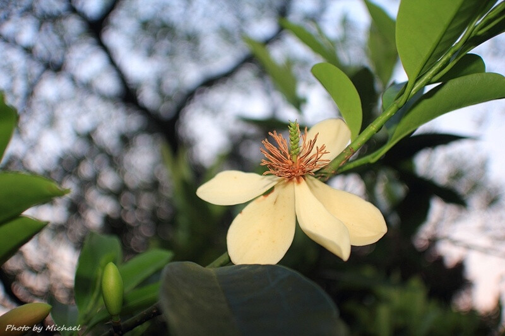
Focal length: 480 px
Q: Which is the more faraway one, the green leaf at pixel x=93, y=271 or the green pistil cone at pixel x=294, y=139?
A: the green leaf
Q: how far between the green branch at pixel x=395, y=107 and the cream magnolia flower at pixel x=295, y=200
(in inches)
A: 1.2 inches
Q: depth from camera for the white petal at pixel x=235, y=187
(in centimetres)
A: 11.2 centimetres
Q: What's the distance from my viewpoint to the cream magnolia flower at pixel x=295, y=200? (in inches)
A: 4.3 inches
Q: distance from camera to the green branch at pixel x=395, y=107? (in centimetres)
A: 10.0 centimetres
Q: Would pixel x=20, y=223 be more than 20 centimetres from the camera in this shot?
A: no
